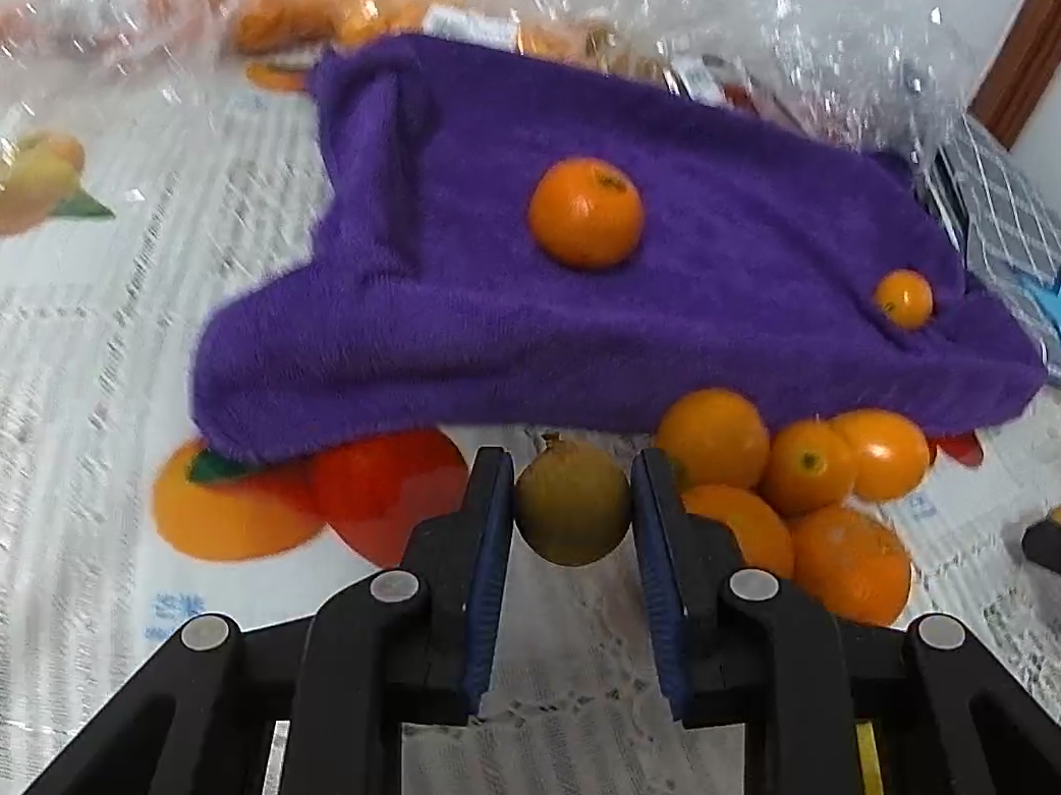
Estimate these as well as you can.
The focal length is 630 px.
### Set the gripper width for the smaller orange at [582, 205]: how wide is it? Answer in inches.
Width-wise, the smaller orange at [582, 205] comes in at 1.7 inches.

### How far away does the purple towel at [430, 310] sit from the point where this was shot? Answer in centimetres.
Along the camera's viewing axis, the purple towel at [430, 310] is 15.1 centimetres out.

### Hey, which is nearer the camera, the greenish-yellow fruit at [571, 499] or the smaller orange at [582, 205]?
The greenish-yellow fruit at [571, 499] and the smaller orange at [582, 205] differ in depth, and the closer of them is the greenish-yellow fruit.

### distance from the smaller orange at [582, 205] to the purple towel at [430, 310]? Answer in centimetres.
Going straight from the smaller orange at [582, 205] to the purple towel at [430, 310] covers 8.6 centimetres.

